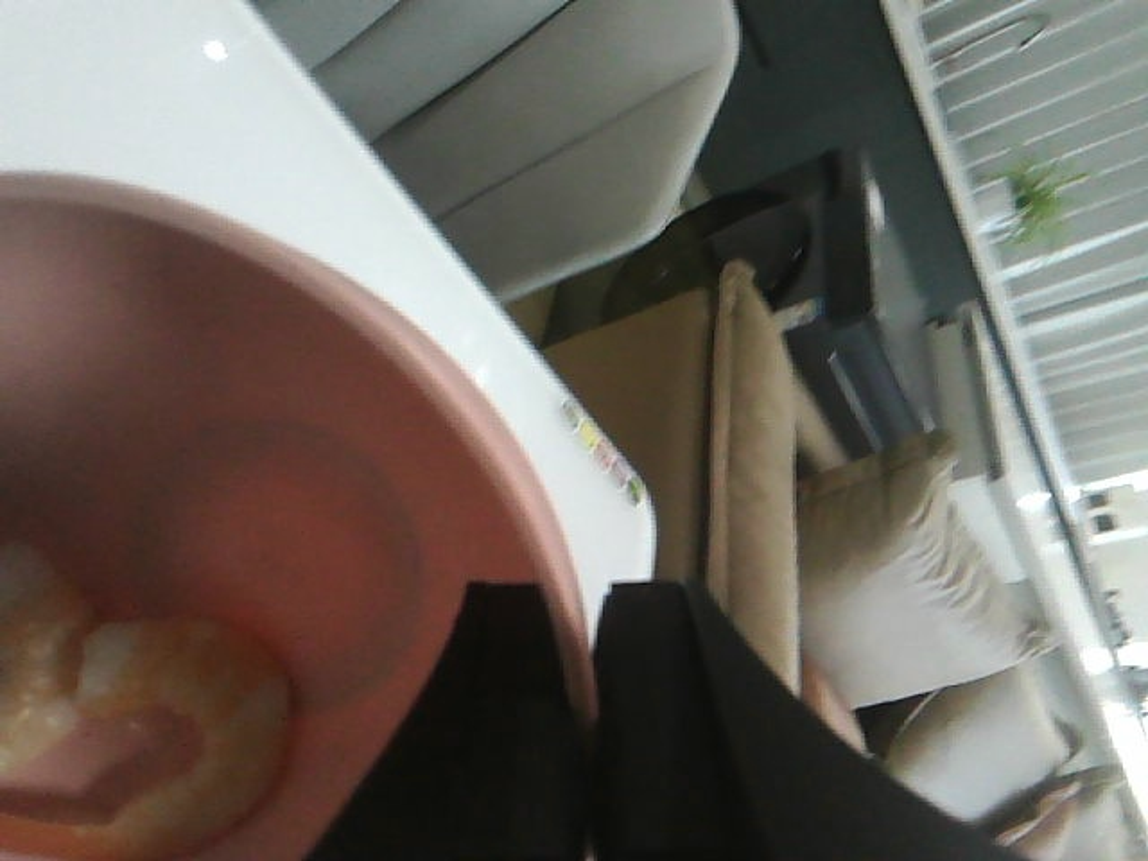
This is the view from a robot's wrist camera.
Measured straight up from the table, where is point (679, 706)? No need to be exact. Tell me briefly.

Relative to the table, the height of point (679, 706) is 34 centimetres.

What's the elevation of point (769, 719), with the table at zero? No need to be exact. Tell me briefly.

Measured up from the table, point (769, 719) is at 34 centimetres.

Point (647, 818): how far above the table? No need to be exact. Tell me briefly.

Point (647, 818) is 34 centimetres above the table.

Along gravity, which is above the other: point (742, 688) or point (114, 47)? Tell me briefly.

Of point (742, 688) and point (114, 47), point (742, 688) is higher.

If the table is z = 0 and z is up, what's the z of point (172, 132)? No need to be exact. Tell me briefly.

Point (172, 132) is 0 centimetres above the table.

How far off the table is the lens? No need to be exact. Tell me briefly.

The camera is 38 centimetres above the table.

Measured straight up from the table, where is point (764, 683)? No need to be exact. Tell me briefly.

Relative to the table, the height of point (764, 683) is 34 centimetres.

